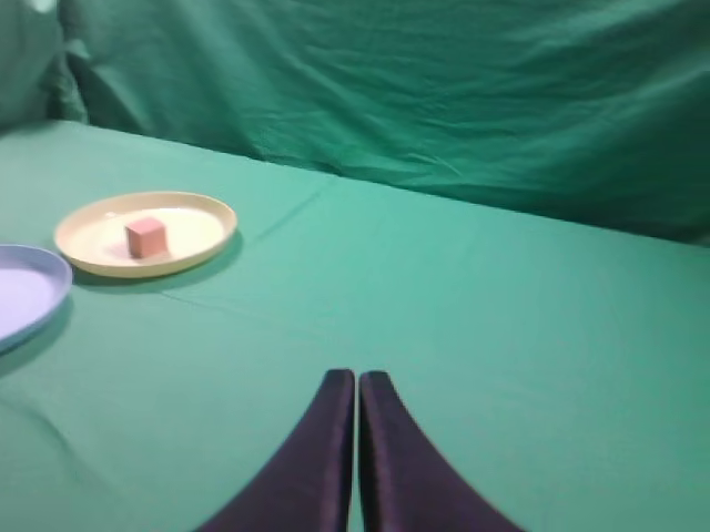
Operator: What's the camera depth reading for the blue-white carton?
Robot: The camera can't see the blue-white carton from here.
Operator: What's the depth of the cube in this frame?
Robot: About 56.2 cm from the camera.
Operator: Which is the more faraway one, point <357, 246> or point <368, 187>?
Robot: Point <368, 187> is further.
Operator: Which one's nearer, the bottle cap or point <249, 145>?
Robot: I don't see any bottle cap in this image.
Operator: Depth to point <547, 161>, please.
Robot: Looks like 69.3 cm.
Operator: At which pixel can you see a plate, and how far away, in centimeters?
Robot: <201, 227>, 63.4 cm
